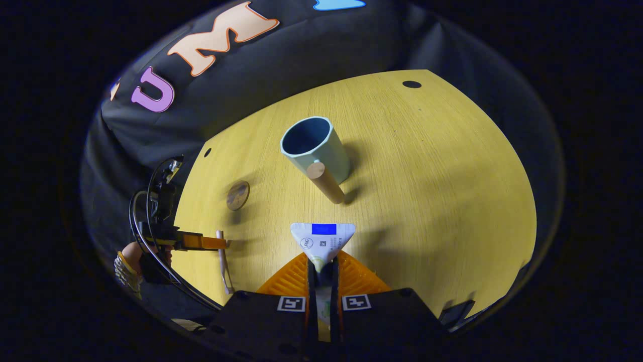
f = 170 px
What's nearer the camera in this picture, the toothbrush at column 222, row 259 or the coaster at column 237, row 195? The toothbrush
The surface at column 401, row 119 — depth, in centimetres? Roughly 28.0 centimetres
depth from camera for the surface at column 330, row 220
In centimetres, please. Roughly 24.3 centimetres
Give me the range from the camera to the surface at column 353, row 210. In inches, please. Roughly 9.3 inches
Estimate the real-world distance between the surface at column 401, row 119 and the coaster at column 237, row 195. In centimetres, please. Roughly 41.4 centimetres
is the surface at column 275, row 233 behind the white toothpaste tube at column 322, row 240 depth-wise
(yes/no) Yes
